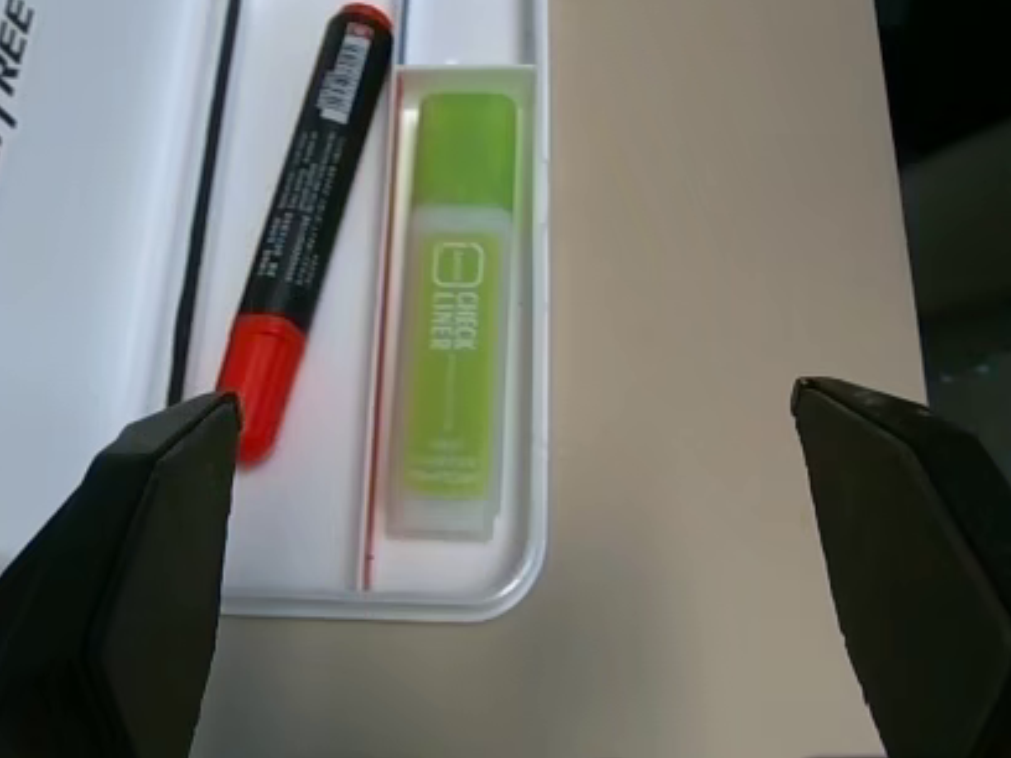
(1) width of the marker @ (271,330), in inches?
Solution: 0.7 inches.
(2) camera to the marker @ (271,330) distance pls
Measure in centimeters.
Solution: 22.1 centimeters.
